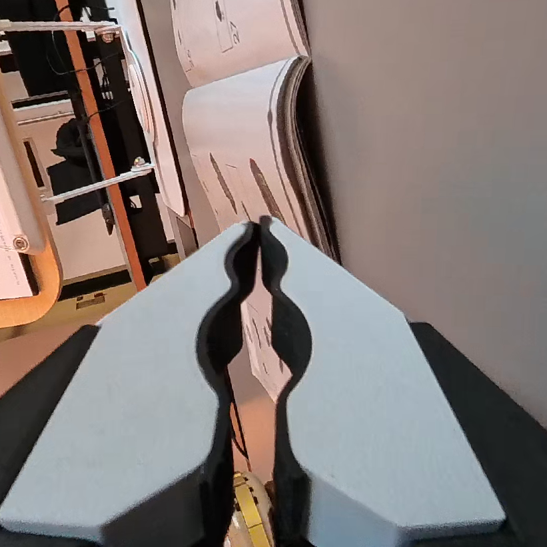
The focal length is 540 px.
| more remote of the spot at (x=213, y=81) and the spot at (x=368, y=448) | the spot at (x=213, y=81) |
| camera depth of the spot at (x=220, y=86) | 23.7 cm |
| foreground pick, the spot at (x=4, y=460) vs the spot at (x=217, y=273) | the spot at (x=4, y=460) |
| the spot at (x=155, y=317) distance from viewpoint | 9.8 cm |
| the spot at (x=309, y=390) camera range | 8.3 cm |
